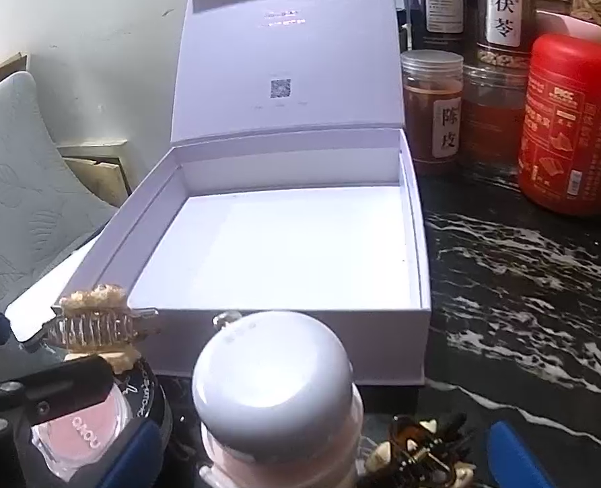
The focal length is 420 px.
### Tell me the distance from the viewpoint to the small pastel bottle at 281,421. In cm, please. No need to be exact. Tell me briefly.
Somewhere near 10 centimetres.

### How much farther than point 375,217 is point 107,120 from the camera, in cm? No need to be exact. Tell me briefly.
56 centimetres behind.

### Where along the depth axis is point 237,54, counting from the camera, in cm? No need to be exact. Answer in a sentence.
It's 38 centimetres away.

### Give me the range from the camera to point 497,254. In cm, please. No need to be exact. Tell me briefly.
Roughly 29 centimetres from the viewpoint.

### How far from the camera would you say point 450,408 is, in cm? No need to be exact. Tell me briefly.
Roughly 20 centimetres from the viewpoint.

### Report the depth value at point 532,290. In cm, please. No need to be exact. Tell me briefly.
26 centimetres or so.

### Estimate the camera's range to point 213,230. In cm, please. No need to be exact. Tell me briefly.
About 36 centimetres.

### How far apart are point 213,230 and point 532,290 in real space, point to point, in cm? No need to be exact. Tell me briefly.
roughly 26 centimetres

